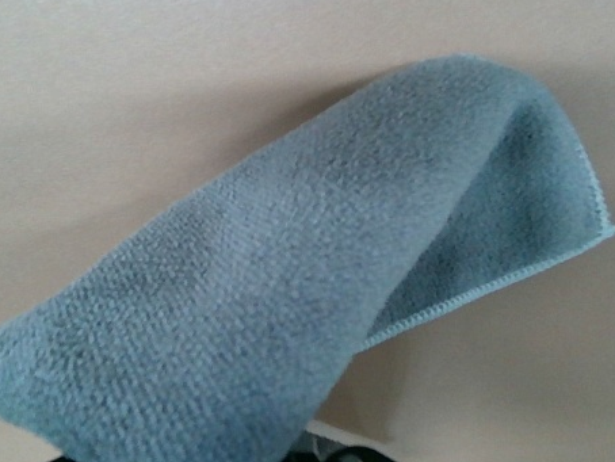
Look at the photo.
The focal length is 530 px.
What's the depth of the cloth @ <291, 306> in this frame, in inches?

4.5 inches

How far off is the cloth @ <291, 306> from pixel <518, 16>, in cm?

13.0 centimeters

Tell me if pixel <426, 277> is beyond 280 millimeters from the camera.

Nope

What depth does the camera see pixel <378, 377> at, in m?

0.224 meters

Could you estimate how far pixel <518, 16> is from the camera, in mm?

175 millimeters

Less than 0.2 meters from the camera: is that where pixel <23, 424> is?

Yep

